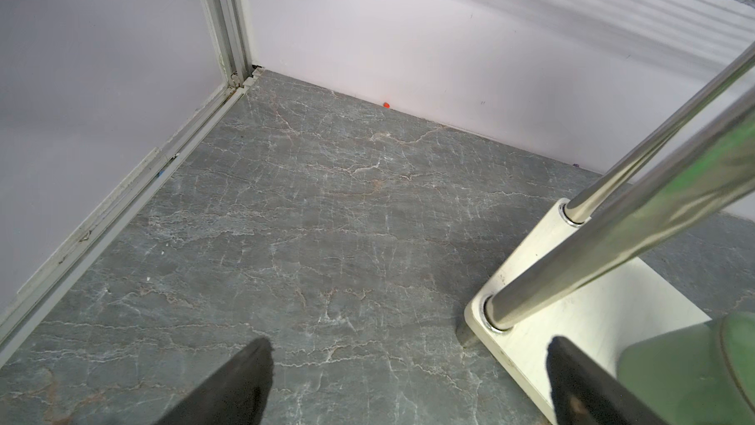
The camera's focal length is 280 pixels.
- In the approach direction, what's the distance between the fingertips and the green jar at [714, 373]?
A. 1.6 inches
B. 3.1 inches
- A
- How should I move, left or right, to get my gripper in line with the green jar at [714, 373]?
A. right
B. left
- A
